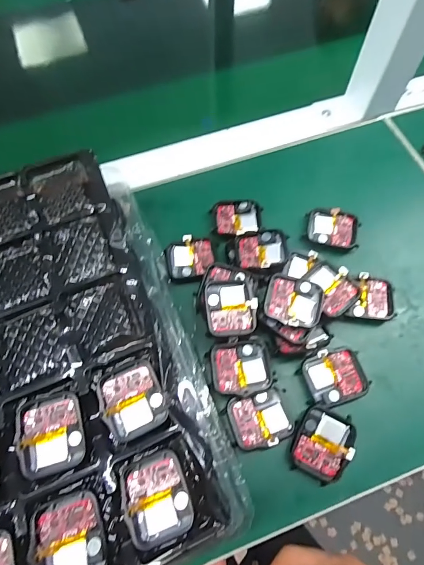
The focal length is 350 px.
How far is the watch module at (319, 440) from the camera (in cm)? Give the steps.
Endpoints: (348, 418), (321, 485)
Actual size ≈ 5.0 cm
Size in pixels = √((348 - 321)² + (485 - 418)²) = 72 px
Distance = focal length · actual size / size in pixels = 350 · 5.0 / 72 = 24.3 cm
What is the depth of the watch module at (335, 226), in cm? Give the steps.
Endpoints: (306, 226), (359, 226)
Actual size ≈ 4.7 cm
Size in pixels = 359 - 306 = 53 px
Distance = focal length · actual size / size in pixels = 350 · 4.7 / 53 = 31.0 cm
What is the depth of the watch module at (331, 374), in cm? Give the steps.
Endpoints: (307, 388), (361, 365)
Actual size ≈ 4.3 cm
Size in pixels = √((361 - 307)² + (388 - 365)²) = 59 px
Distance = focal length · actual size / size in pixels = 350 · 4.3 / 59 = 25.5 cm
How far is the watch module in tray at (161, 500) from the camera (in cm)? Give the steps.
Endpoints: (142, 458), (171, 544)
Actual size ≈ 5.0 cm
Size in pixels = √((171 - 142)² + (544 - 458)²) = 91 px
Distance = focal length · actual size / size in pixels = 350 · 5.0 / 91 = 19.2 cm
